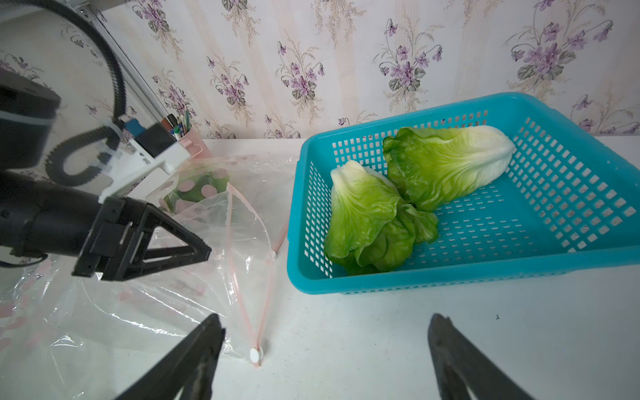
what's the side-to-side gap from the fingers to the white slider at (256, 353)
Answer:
It comes to 8.8cm left.
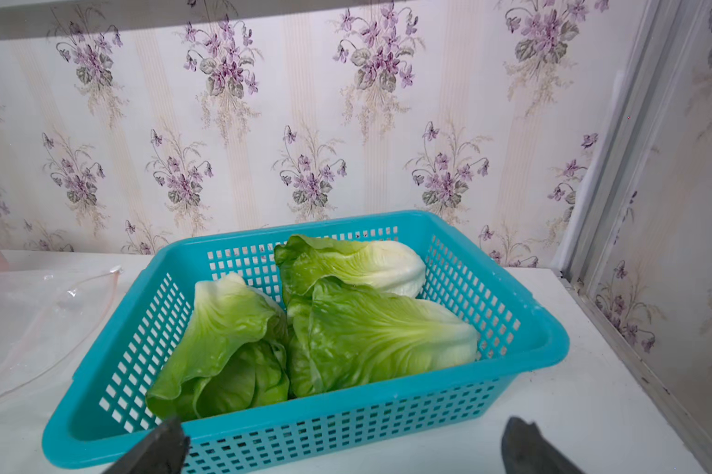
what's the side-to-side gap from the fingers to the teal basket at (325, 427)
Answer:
It comes to 1.2cm left.
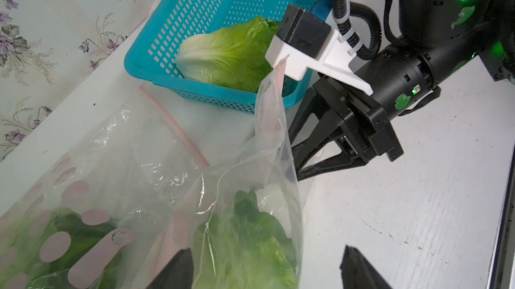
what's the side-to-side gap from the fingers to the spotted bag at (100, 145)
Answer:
It comes to 28.4cm left.
